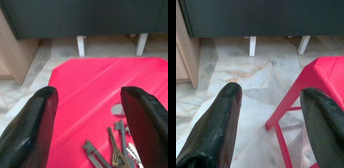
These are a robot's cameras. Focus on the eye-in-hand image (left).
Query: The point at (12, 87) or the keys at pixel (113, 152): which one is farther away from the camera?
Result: The point at (12, 87).
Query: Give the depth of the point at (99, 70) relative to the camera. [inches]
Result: 10.6 in.
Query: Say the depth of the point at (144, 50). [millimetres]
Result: 995 mm.
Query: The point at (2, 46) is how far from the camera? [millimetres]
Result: 720 mm.
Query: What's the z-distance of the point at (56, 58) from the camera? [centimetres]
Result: 102.9 cm.
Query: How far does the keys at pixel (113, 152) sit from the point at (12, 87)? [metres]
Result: 0.863 m.
